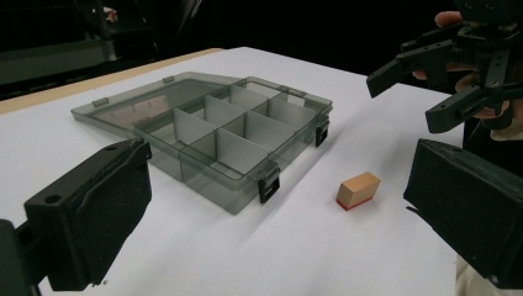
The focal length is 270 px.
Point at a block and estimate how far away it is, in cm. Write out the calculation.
Location: (358, 188)
Endpoints: (336, 200), (379, 179)
Size in the image = sqrt((379 - 336)^2 + (200 - 179)^2) = 48 px
Actual size ≈ 4.4 cm
Distance from the camera = focal length * actual size / size in the image = 270 * 4.4 / 48 = 24.8 cm
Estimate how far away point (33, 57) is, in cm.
115.0
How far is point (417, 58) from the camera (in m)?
0.267
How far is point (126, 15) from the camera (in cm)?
157.9
